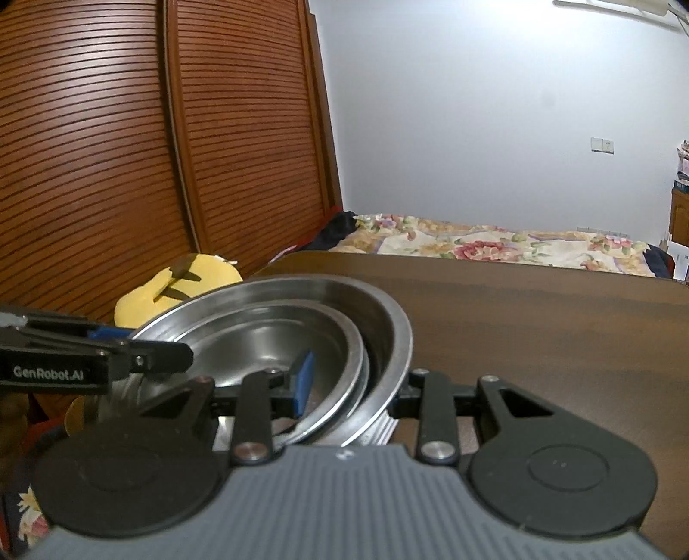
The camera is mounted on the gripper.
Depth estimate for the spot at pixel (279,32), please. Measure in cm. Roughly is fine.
Around 96 centimetres.
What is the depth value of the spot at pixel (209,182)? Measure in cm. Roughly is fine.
Around 87 centimetres.
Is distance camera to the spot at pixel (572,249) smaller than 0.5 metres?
No.
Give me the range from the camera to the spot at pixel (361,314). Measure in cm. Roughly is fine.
Around 17 centimetres.
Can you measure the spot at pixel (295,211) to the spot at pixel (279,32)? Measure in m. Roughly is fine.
Around 0.78 metres.
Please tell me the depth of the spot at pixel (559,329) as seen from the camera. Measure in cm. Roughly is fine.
Around 26 centimetres.
